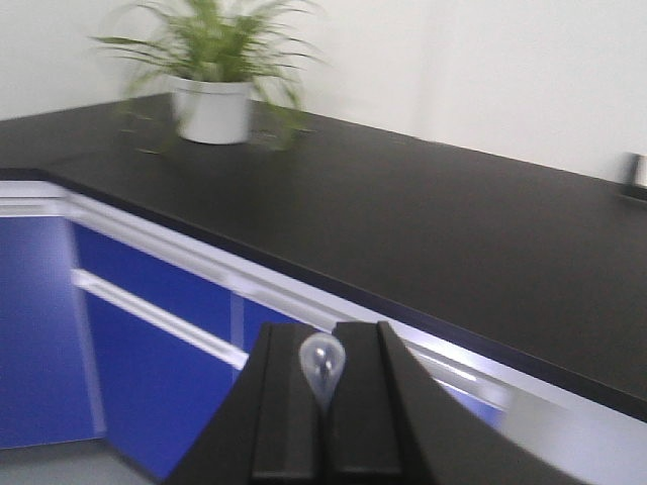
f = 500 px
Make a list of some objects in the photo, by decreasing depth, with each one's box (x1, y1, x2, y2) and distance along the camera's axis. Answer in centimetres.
blue cabinet: [0, 217, 97, 448]; 101.5 cm
black plastic object: [623, 154, 647, 200]; 96.4 cm
blue cabinet: [87, 295, 233, 478]; 93.7 cm
blue cabinet: [74, 224, 230, 342]; 80.1 cm
blue cabinet: [243, 299, 296, 353]; 73.5 cm
blue cabinet: [441, 383, 504, 429]; 58.3 cm

